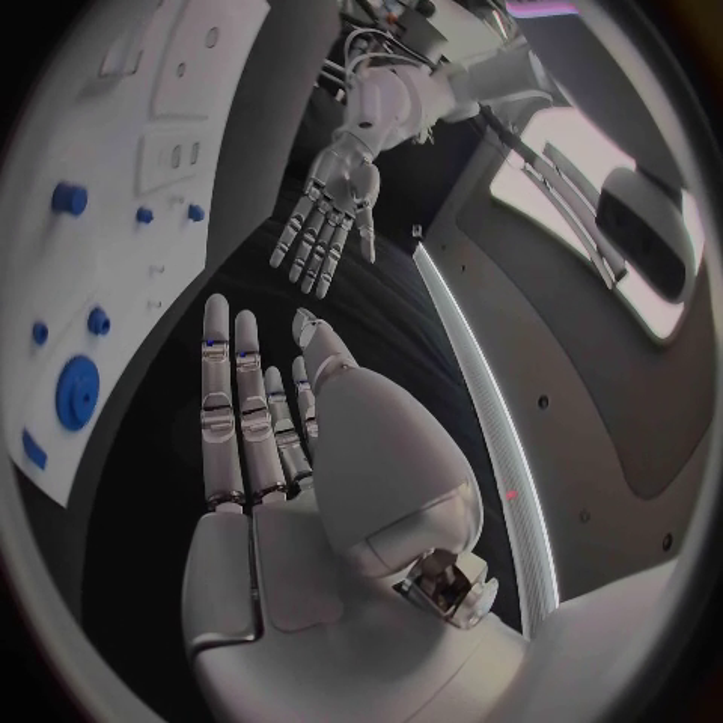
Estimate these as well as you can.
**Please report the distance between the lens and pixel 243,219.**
about 45.3 cm

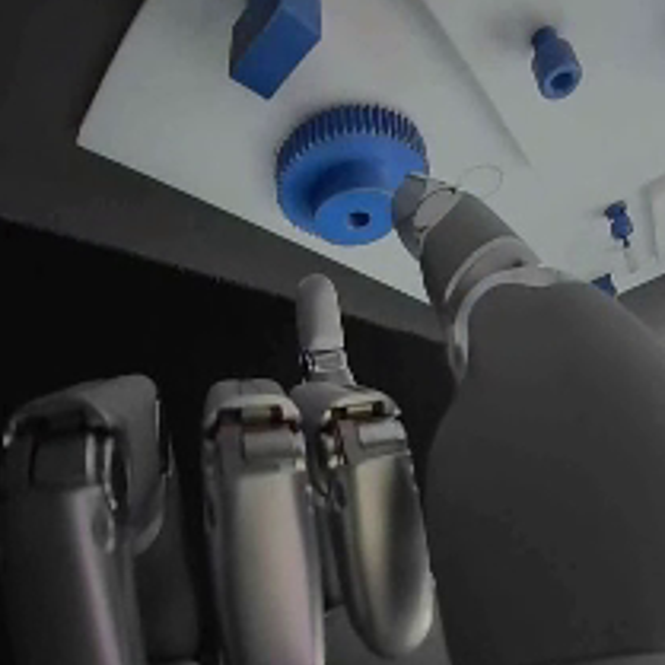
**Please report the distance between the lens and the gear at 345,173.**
about 14.4 cm

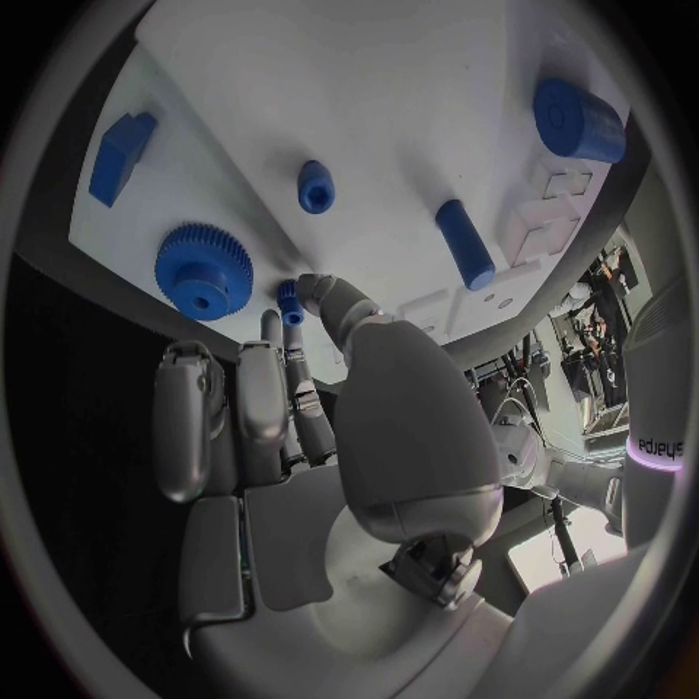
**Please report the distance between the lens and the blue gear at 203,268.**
about 8.3 cm

